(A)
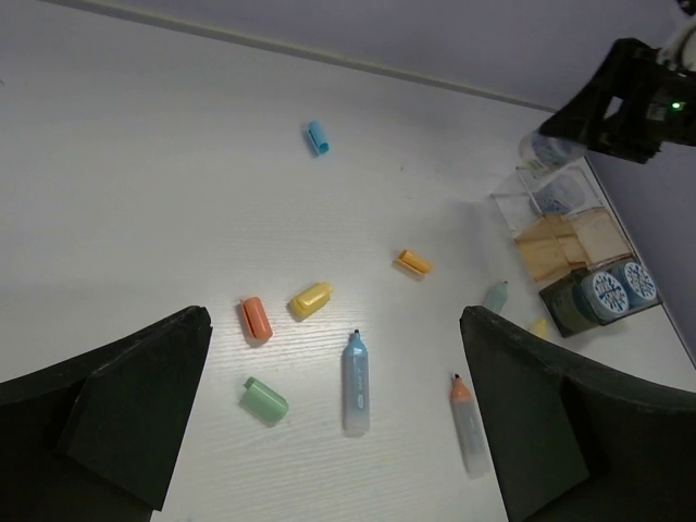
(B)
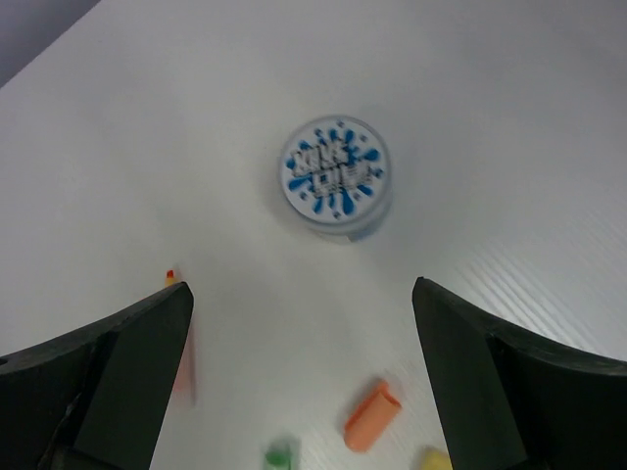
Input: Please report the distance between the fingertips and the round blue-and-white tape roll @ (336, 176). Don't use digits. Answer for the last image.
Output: eight centimetres
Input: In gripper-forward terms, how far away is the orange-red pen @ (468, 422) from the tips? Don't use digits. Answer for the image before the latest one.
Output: seven centimetres
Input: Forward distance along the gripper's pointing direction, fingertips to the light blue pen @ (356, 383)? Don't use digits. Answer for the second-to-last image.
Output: nine centimetres
